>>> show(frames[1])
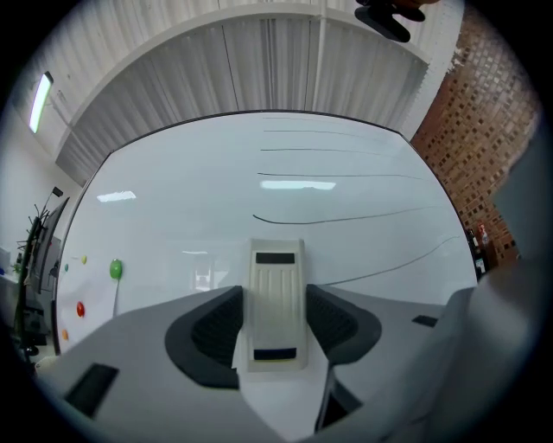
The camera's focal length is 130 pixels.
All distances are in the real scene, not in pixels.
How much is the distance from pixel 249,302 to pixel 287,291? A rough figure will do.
0.03 m

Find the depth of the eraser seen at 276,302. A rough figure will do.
0.10 m

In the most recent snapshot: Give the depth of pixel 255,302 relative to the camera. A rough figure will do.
0.10 m

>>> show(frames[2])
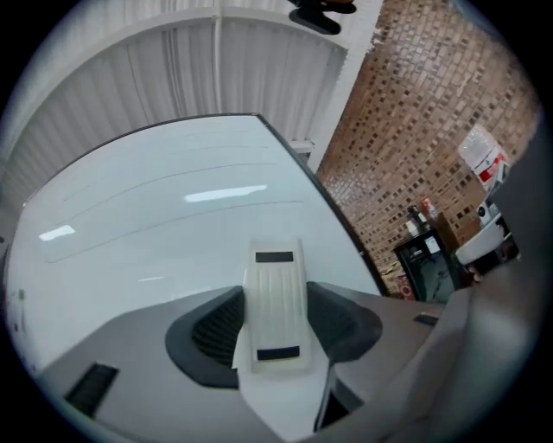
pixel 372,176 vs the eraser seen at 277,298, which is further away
pixel 372,176

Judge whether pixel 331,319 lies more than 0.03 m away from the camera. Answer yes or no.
yes

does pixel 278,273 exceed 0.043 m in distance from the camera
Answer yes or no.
yes

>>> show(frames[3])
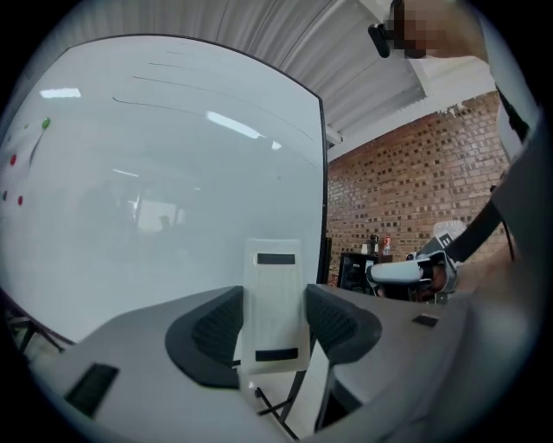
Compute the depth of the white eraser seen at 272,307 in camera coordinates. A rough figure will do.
0.09 m

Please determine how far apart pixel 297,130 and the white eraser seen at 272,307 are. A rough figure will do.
0.47 m

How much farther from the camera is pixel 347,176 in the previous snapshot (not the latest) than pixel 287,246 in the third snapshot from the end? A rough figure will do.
1.66 m

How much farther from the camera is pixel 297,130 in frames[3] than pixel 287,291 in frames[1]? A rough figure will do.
0.27 m

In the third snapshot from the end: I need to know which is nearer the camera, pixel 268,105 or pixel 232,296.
pixel 232,296

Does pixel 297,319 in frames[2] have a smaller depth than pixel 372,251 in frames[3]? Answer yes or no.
yes

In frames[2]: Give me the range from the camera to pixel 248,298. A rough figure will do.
0.09 m

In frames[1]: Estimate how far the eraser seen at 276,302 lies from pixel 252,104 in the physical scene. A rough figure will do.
1.99 m

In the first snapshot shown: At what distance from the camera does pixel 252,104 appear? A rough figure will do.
1.33 m

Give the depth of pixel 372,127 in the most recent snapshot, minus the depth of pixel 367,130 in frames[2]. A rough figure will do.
0.36 m

